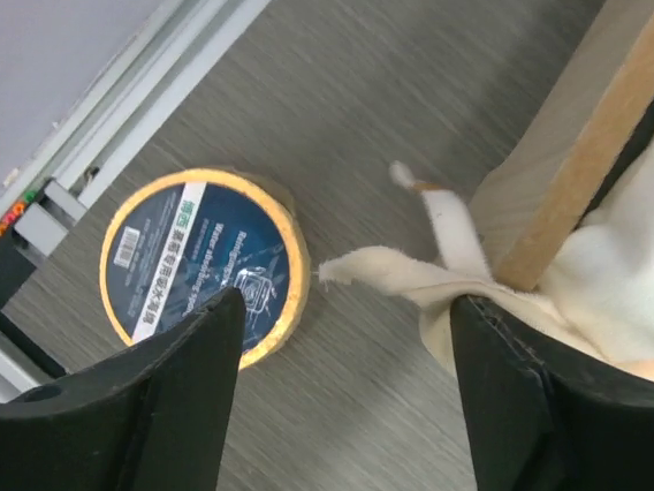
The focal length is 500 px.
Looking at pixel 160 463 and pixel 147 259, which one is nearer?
pixel 160 463

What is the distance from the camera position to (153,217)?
0.857 feet

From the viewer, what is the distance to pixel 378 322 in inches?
11.38

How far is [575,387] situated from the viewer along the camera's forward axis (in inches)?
2.78

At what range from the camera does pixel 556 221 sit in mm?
138

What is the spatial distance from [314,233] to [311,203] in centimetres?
1.8

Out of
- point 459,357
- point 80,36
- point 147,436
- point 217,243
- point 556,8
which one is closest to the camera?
point 147,436

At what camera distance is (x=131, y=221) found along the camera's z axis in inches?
10.32

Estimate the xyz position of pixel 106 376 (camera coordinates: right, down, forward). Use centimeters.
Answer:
(-3.7, 2.2, 8.7)

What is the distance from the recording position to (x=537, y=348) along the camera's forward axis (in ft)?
0.30

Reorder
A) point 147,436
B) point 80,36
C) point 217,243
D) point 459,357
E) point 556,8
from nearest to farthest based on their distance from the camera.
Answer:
point 147,436, point 459,357, point 217,243, point 556,8, point 80,36

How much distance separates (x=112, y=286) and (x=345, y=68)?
0.18 m

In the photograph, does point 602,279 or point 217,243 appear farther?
point 217,243

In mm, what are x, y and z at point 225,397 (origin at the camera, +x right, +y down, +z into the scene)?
(-25, 38, 127)

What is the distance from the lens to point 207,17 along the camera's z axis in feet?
1.04

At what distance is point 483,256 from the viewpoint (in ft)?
0.49

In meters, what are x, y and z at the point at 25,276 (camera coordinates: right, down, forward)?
(-0.187, 0.019, 0.323)

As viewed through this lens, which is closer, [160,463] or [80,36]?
[160,463]

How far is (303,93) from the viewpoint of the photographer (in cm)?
29.4

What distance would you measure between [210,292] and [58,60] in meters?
0.18

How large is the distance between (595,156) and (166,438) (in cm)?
12.9

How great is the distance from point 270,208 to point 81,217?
128 millimetres

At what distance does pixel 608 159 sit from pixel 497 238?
0.04 metres
